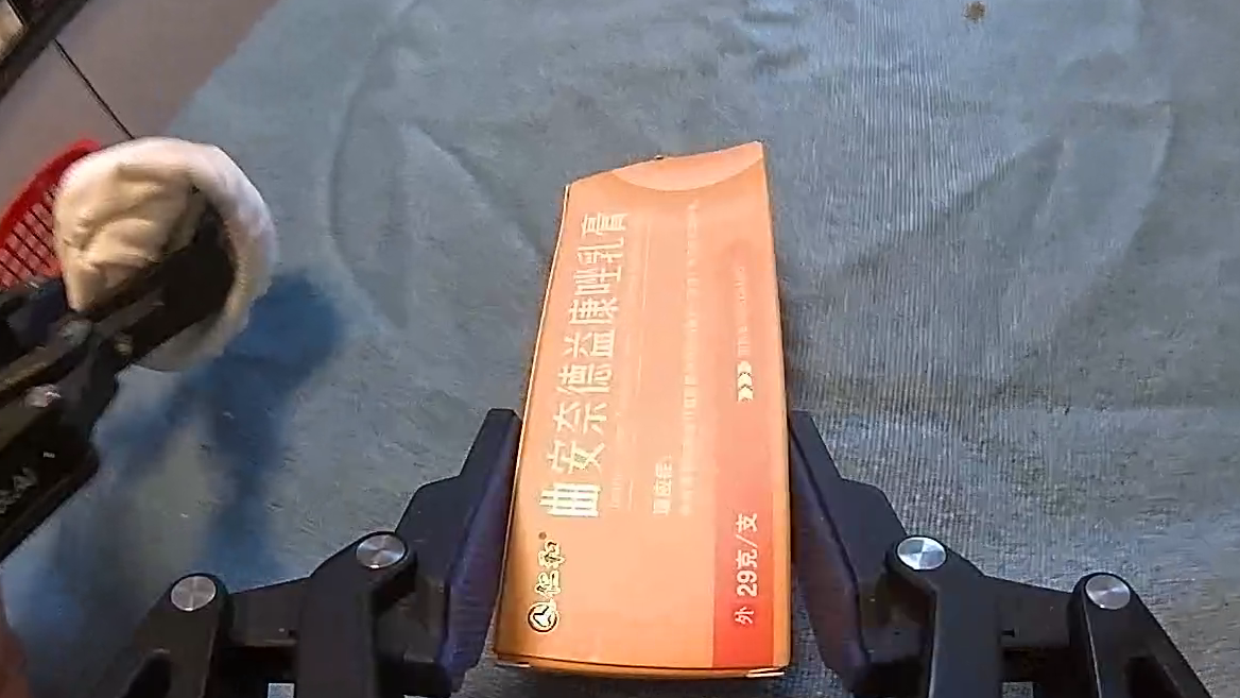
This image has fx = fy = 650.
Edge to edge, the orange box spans 4.5 centimetres.
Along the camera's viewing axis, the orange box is 9.9 centimetres out.
